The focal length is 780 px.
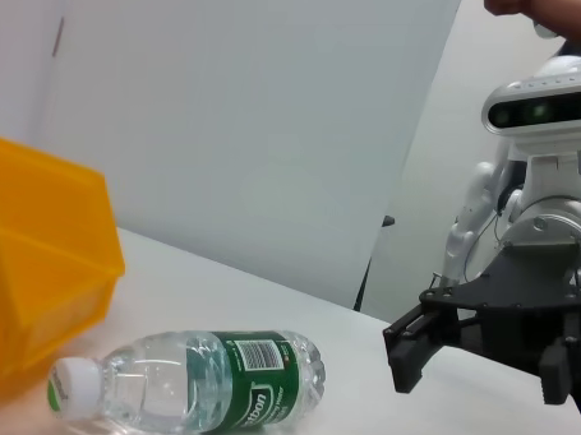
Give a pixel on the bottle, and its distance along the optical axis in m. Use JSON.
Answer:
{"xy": [193, 385], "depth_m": 0.446}

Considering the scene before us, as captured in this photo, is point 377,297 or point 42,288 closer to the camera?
point 42,288

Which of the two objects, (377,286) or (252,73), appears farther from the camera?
(377,286)

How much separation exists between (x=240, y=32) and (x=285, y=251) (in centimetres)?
24.6

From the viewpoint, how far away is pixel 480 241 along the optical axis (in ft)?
7.67

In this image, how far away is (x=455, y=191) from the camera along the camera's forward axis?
254.6 centimetres

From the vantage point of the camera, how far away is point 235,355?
46.7 cm

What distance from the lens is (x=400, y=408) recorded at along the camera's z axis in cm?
61.3

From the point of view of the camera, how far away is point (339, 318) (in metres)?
0.78

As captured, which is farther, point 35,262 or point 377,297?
point 377,297

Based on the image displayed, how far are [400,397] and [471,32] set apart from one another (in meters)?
2.07

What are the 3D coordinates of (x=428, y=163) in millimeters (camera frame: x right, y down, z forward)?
(452, -177, 2569)

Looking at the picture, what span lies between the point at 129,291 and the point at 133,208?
219 mm

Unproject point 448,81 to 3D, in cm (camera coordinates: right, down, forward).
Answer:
(51.0, -44.2, 253.1)

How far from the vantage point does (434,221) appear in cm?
257.7

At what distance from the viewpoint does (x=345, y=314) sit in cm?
79.9

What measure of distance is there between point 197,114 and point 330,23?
6.84 inches

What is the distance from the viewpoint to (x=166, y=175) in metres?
0.87
